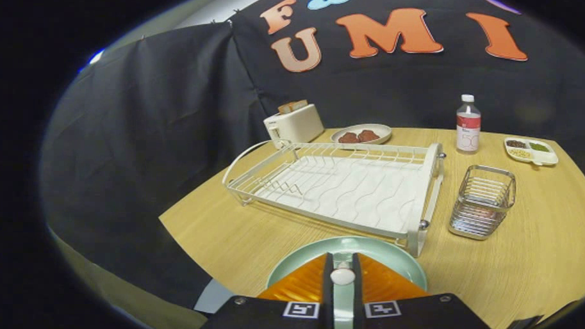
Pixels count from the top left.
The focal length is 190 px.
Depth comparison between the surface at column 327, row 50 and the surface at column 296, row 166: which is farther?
The surface at column 327, row 50.
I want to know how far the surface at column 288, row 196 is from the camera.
Approx. 480mm.
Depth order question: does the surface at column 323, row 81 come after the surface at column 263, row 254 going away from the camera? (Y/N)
Y.
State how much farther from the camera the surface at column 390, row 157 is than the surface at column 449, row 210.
Approx. 225mm.
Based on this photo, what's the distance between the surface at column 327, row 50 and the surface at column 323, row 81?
Approx. 153mm.
